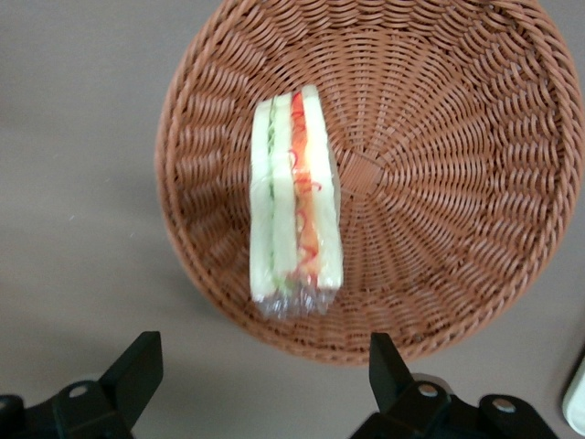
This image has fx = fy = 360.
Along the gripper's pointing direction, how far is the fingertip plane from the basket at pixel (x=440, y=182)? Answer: about 13 cm
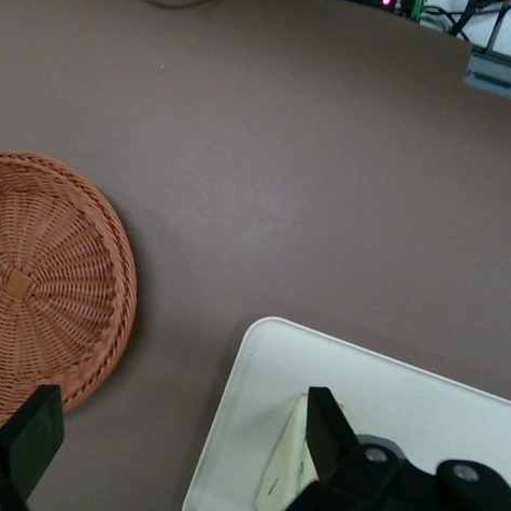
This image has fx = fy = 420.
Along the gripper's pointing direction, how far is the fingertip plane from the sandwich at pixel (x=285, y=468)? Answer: about 24 cm
